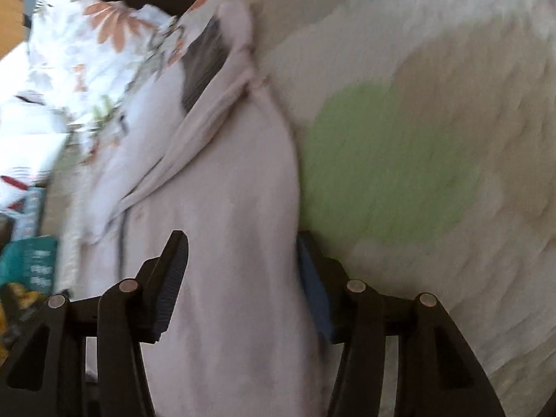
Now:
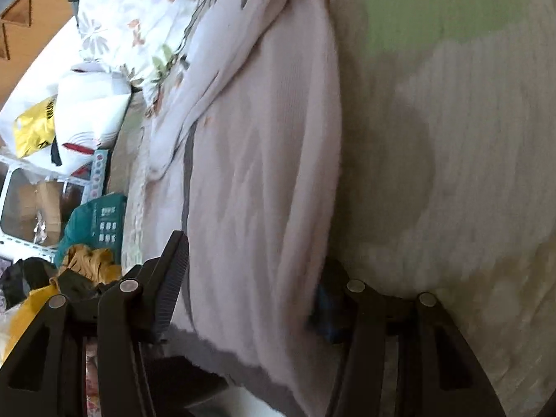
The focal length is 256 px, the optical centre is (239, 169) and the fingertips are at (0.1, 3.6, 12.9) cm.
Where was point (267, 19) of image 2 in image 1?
[207, 138]
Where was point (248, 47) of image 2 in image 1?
[185, 160]
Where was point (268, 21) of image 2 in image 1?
[207, 140]
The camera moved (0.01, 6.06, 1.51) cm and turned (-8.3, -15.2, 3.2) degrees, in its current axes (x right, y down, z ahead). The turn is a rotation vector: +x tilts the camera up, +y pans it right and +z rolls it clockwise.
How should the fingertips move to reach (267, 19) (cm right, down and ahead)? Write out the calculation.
Same point in image 1: (207, 138)
Lens distortion: too large to triangulate
Estimated depth ≈ 16.6 cm
Right of the camera ≈ 2.1 cm
Down from the camera ≈ -11.2 cm
Offset = (right, down, depth) − fingertips = (2.1, -11.2, 16.6) − (0.1, 3.6, 12.9) = (2.0, -14.8, 3.7) cm
If I closed now, would that point be between the fingertips? no
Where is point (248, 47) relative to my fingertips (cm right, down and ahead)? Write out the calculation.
Same point in image 1: (185, 160)
Lens distortion: too large to triangulate
Estimated depth ≈ 18.5 cm
Right of the camera ≈ 0.7 cm
Down from the camera ≈ -9.6 cm
Offset = (right, down, depth) − fingertips = (0.7, -9.6, 18.5) − (0.1, 3.6, 12.9) = (0.6, -13.2, 5.6) cm
If I closed now, would that point be between the fingertips? no
